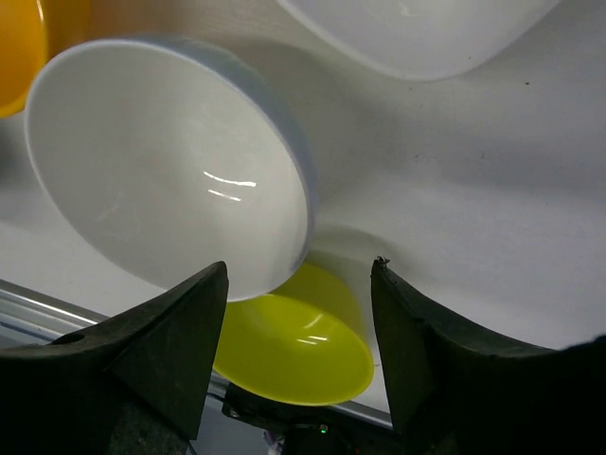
Estimate how far from the lens the white bowl at (x=167, y=152) is. Answer: About 20.3 centimeters.
how much do we shift the wrist sideways to center the fingers on the white bowl at (x=167, y=152) Answer: Left 7.4 centimeters.
